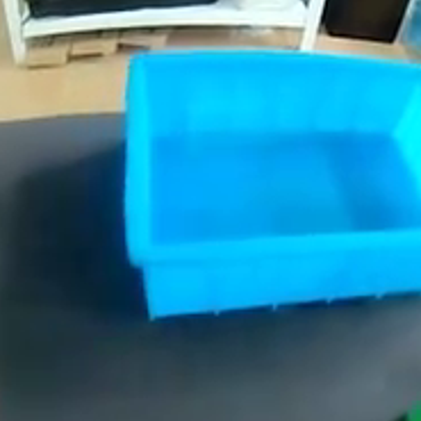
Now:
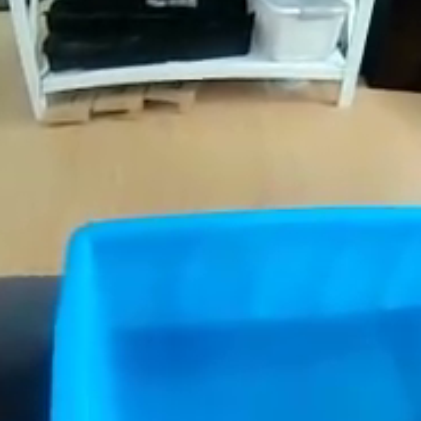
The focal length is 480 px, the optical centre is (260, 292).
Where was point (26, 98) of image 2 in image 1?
[6, 44]
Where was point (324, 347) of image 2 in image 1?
[284, 150]
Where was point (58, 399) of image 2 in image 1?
[134, 126]
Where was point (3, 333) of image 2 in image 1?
[60, 147]
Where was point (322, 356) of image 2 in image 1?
[283, 154]
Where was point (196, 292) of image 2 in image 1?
[204, 105]
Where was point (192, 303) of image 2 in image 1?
[200, 114]
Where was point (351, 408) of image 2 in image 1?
[303, 183]
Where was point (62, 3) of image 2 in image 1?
out of view
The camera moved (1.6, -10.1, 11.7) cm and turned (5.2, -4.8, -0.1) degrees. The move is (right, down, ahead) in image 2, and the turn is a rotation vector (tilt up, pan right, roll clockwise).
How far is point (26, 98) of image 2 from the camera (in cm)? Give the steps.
Match in image 1: (6, 44)
Lens distortion: too large to triangulate
Depth by eye ≈ 155.6 cm
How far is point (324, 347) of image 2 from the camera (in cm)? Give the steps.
Match in image 1: (284, 150)
Lens distortion: too large to triangulate
Depth by eye ≈ 23.4 cm
